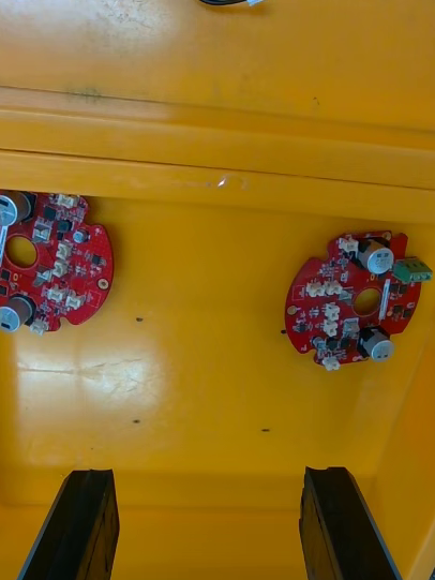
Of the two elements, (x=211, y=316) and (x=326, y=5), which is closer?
(x=326, y=5)

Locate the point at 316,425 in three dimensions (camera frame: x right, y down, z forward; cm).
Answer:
(7.4, 10.1, 31.6)

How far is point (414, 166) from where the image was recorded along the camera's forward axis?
0.17m

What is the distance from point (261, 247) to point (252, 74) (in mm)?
93

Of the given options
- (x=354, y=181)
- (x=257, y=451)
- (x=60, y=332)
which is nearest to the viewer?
(x=354, y=181)

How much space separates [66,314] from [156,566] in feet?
0.67

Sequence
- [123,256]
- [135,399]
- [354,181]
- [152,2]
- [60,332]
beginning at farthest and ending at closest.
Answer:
[135,399] > [60,332] > [123,256] > [152,2] > [354,181]

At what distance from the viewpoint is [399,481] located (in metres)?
0.31

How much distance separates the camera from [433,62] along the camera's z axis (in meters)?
0.21

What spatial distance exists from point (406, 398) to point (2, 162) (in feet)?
0.96

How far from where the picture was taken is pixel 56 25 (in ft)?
0.65

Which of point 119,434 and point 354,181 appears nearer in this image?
point 354,181

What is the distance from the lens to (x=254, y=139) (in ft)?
0.54

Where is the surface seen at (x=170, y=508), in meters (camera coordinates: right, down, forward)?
(-0.038, 0.180, 0.347)

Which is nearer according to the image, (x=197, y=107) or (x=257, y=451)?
(x=197, y=107)

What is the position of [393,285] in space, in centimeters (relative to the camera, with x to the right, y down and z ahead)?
(11.0, -0.3, 26.2)

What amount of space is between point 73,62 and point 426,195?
0.583 ft

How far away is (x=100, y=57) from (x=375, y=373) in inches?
10.25

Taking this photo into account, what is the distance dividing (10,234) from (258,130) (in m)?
0.15

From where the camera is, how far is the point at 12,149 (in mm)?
160

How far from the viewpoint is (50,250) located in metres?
0.23

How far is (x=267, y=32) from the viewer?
8.00 inches

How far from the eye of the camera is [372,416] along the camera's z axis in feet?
1.03
